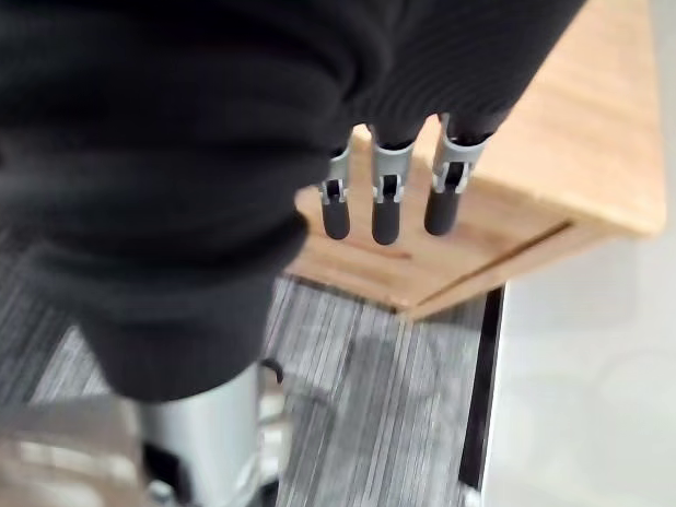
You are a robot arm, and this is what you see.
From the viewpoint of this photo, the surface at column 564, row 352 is 57.5 centimeters away.
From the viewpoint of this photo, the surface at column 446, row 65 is 7.5 centimeters away.
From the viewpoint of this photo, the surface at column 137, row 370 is 7.1 centimeters away.
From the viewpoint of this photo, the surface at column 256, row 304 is 7.2 centimeters away.
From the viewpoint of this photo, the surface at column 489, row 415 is 71.4 centimeters away.
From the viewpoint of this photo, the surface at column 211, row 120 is 5.0 centimeters away.
